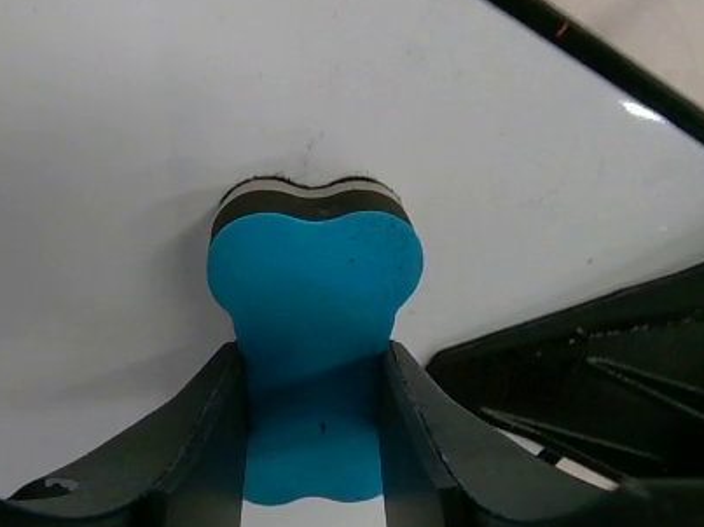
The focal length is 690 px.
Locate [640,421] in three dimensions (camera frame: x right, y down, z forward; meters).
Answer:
(0.067, 0.037, 0.162)

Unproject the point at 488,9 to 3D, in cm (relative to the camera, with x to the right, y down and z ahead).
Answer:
(2.4, -4.6, 12.4)

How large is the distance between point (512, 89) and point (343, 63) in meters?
0.033

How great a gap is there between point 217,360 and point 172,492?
0.058 meters

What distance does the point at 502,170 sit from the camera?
138 millimetres

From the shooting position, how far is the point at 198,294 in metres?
0.145

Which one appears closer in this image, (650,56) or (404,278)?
(404,278)

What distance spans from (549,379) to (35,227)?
0.379 ft

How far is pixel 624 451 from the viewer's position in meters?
0.166

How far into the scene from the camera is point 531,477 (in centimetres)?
7.8

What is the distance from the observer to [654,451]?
16.5 centimetres

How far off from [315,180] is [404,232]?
22mm

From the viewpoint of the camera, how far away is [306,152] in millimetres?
132

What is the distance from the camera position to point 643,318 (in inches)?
5.89

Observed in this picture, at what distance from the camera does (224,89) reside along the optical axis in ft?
0.411

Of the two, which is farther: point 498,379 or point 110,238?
point 498,379

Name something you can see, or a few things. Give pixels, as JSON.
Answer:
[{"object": "blue bow-tie-shaped eraser", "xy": [315, 285]}]

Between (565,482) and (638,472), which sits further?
(638,472)
